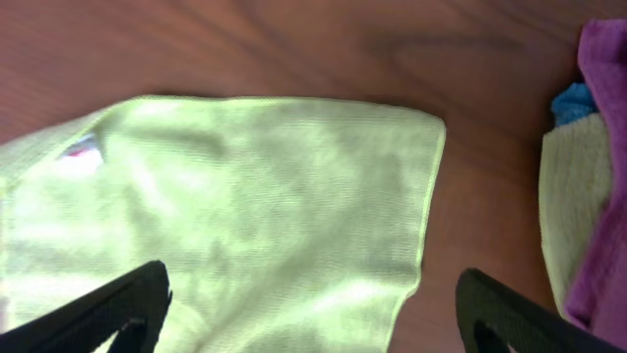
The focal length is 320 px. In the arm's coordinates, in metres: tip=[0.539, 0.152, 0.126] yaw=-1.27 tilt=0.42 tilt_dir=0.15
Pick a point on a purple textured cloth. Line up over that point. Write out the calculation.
Purple textured cloth: pixel (595, 308)
Going straight down, the gripper lands at: (299, 223)
Gap right in the picture: about 0.182 m
Gap up in the picture: about -0.047 m
Picture right, in the arm's axes = (cos(yaw), sin(yaw)) = (cos(-1.27), sin(-1.27)) = (0.296, -0.955)
Picture up, in the arm's axes = (-sin(yaw), cos(yaw)) = (0.955, 0.296)
Move = gap right * picture right + gap up * picture up = 0.182 * (0.296, -0.955) + (-0.047) * (0.955, 0.296) = (0.009, -0.188) m
Target = tip + move = (0.539, 0.152) + (0.009, -0.188) = (0.548, -0.036) m
Length of the move = sqrt(0.009^2 + (-0.188)^2) = 0.188 m
Lined up before moving (within 0.02 m)? 0.188 >= 0.02, so no
